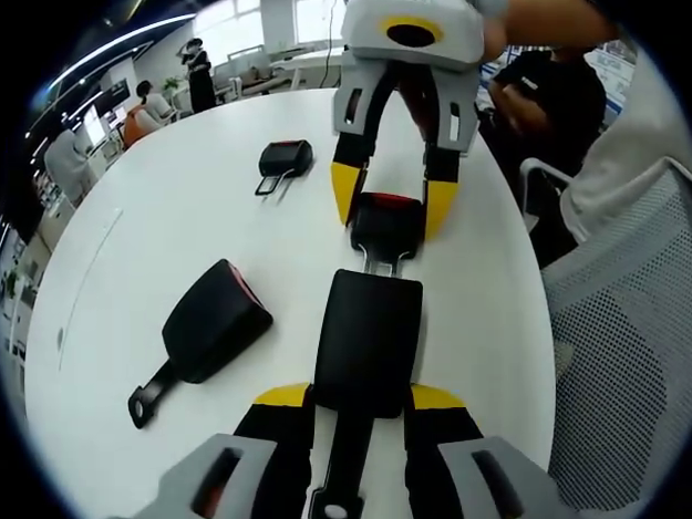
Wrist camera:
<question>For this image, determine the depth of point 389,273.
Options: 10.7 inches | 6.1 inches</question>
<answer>6.1 inches</answer>
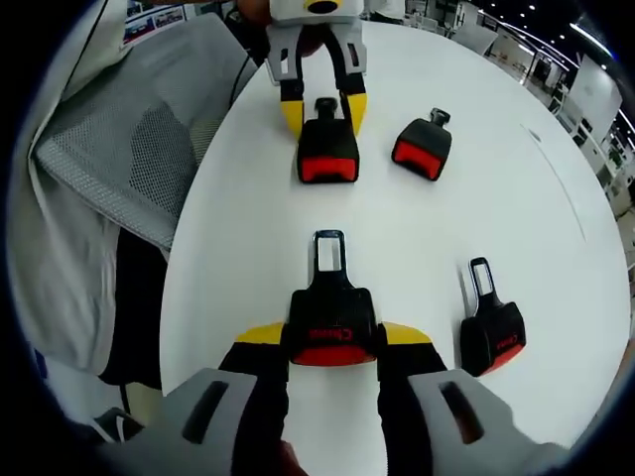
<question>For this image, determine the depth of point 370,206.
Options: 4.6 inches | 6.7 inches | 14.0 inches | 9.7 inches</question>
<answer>6.7 inches</answer>
